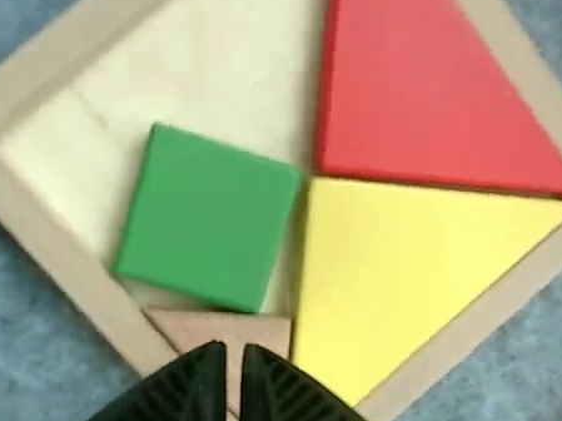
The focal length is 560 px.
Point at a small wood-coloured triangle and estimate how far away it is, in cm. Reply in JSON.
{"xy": [224, 325], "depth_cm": 13.8}
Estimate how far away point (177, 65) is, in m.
0.13
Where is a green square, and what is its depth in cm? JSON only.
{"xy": [205, 216], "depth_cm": 13.0}
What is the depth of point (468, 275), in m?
0.14
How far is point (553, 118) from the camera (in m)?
0.14
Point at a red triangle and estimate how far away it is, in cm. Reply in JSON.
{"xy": [412, 89], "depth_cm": 13.5}
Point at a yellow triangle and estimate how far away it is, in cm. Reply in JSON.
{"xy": [398, 263], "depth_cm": 13.9}
